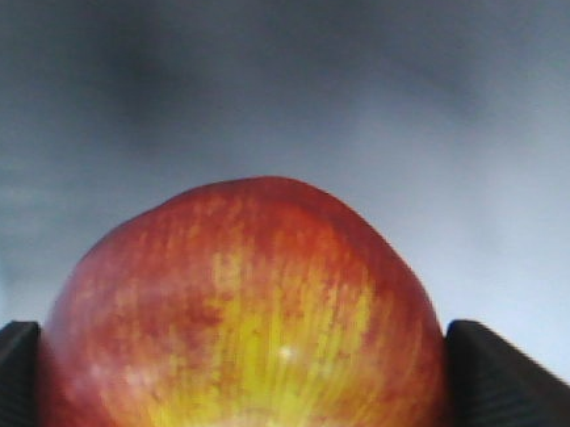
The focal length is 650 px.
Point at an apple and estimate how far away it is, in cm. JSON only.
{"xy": [242, 388], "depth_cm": 9.3}
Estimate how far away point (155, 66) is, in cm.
21.9
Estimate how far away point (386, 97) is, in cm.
20.9
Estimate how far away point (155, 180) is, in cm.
22.9
